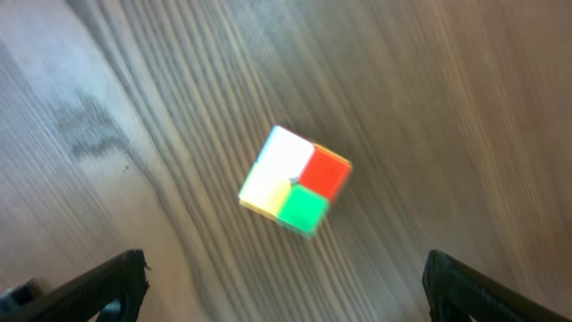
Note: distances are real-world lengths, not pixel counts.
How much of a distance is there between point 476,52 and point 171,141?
9.12 inches

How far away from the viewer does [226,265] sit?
0.753 feet

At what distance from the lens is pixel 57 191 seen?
0.713 feet

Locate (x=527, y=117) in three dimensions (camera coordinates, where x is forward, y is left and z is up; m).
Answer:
(0.217, -0.182, 0.033)

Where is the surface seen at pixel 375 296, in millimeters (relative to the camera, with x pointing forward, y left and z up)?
(237, -73, -110)

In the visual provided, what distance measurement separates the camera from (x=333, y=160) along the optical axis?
0.550 feet

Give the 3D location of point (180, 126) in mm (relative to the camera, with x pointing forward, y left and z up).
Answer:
(211, 77, 26)

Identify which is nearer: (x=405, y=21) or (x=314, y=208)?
(x=314, y=208)

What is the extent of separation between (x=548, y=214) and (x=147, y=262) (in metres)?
0.322

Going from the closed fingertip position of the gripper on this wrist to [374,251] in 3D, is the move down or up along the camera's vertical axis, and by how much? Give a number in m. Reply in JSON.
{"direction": "down", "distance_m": 0.038}

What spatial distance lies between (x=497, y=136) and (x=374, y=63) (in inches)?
4.34

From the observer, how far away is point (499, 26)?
20.6 centimetres

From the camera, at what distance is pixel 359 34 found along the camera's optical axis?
20.4 centimetres

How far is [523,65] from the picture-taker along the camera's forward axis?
21.1cm

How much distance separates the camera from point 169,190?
0.219 metres

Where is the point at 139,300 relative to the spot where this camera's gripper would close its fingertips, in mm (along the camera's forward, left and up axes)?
(-3, 46, -11)

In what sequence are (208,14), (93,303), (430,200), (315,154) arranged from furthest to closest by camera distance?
(430,200) → (208,14) → (315,154) → (93,303)

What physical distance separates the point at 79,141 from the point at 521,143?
1.089 feet

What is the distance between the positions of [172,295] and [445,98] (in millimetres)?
261

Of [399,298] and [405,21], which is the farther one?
[399,298]

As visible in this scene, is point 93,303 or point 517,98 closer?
point 93,303

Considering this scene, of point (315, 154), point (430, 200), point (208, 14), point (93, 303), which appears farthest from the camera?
point (430, 200)

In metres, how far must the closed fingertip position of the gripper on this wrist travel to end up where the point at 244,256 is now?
0.143

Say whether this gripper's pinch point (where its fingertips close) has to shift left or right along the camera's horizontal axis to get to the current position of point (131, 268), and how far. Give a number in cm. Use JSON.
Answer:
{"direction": "left", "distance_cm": 4.5}

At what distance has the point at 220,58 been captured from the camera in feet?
0.669

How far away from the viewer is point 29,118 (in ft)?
0.682

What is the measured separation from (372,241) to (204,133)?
0.153 metres
